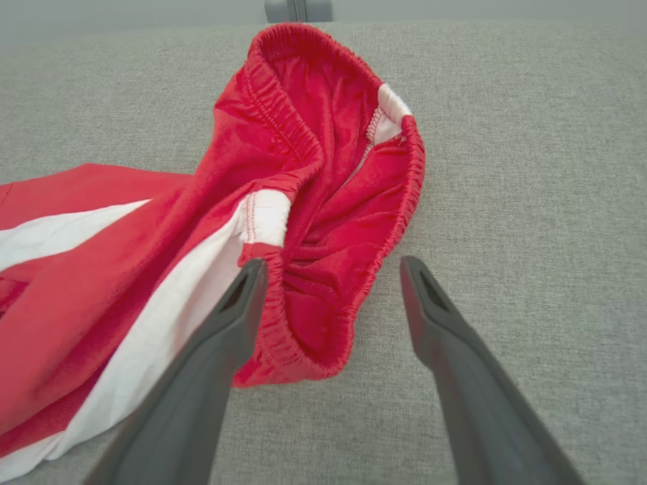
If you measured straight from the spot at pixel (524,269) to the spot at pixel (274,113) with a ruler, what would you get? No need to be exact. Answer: 15 cm.
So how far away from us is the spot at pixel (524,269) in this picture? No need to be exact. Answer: 17 cm.
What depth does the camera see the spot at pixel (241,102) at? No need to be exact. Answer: 17 cm.
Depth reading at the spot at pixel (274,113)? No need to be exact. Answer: 17 cm.
